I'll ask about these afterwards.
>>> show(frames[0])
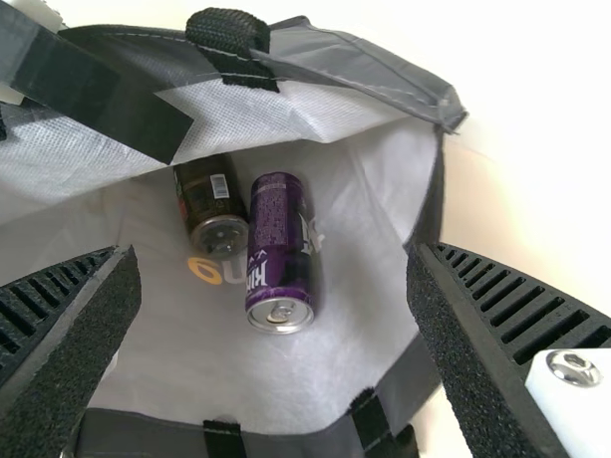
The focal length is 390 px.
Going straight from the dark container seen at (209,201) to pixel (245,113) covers 21.4 cm.
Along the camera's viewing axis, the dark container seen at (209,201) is 38.5 cm out.
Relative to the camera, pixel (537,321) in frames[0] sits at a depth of 7.8 cm.
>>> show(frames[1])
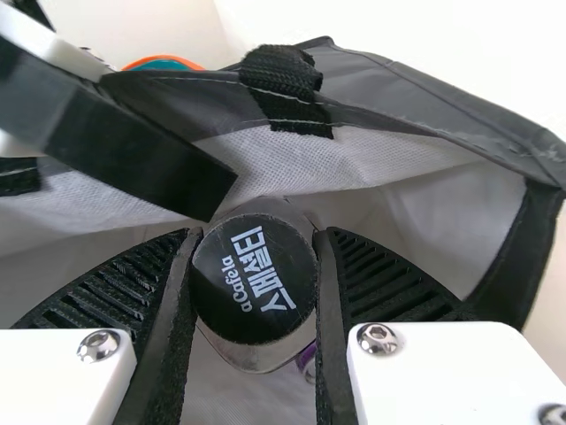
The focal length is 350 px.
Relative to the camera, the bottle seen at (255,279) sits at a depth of 9.9 cm.
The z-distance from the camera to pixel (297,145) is 14.7 cm.
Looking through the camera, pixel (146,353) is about 6.8 cm away.
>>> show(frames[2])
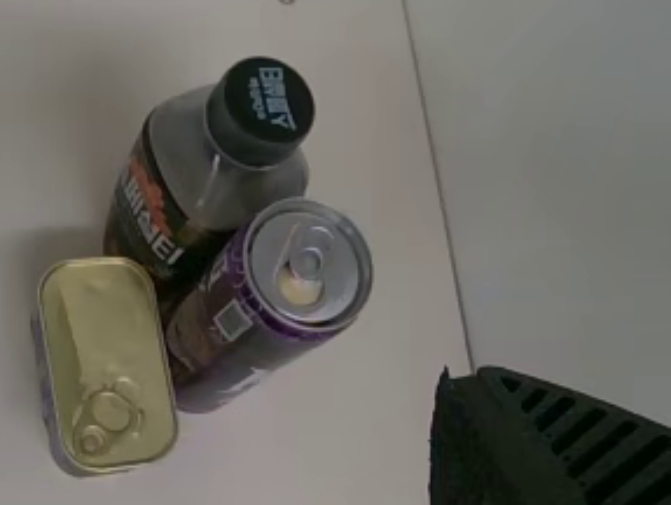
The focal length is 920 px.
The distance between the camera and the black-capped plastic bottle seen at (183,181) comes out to 38.0 cm.
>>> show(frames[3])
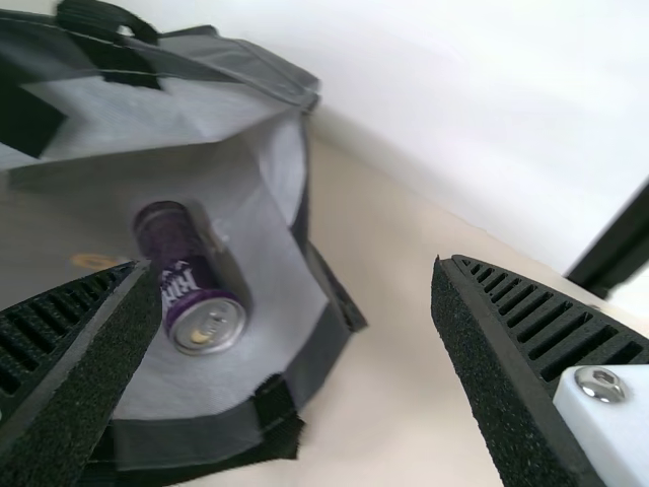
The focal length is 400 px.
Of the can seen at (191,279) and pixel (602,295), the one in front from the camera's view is the can seen at (191,279).
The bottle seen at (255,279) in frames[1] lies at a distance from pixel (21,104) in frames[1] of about 8.2 cm.
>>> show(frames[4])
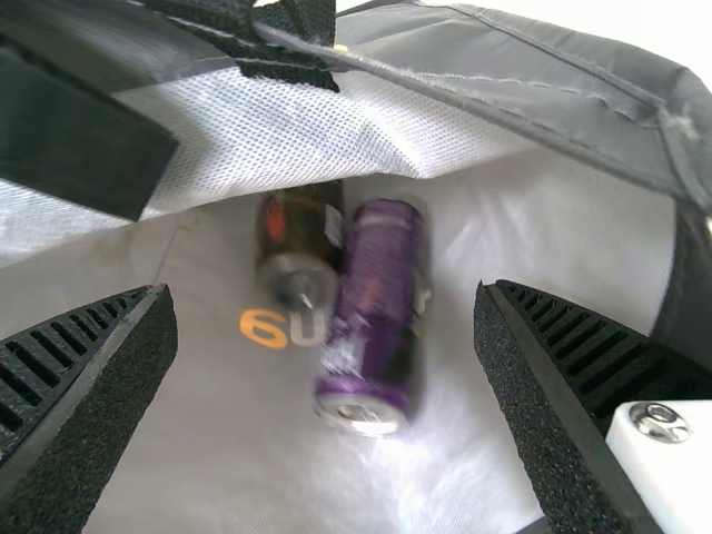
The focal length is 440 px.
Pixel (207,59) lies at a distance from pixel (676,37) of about 28.9 cm.
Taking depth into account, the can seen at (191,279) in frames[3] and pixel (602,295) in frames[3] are 37.4 cm apart.
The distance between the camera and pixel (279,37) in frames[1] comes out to 58.0 cm.
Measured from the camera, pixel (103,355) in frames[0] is 9.2 cm away.
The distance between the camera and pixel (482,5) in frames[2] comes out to 56.9 cm.
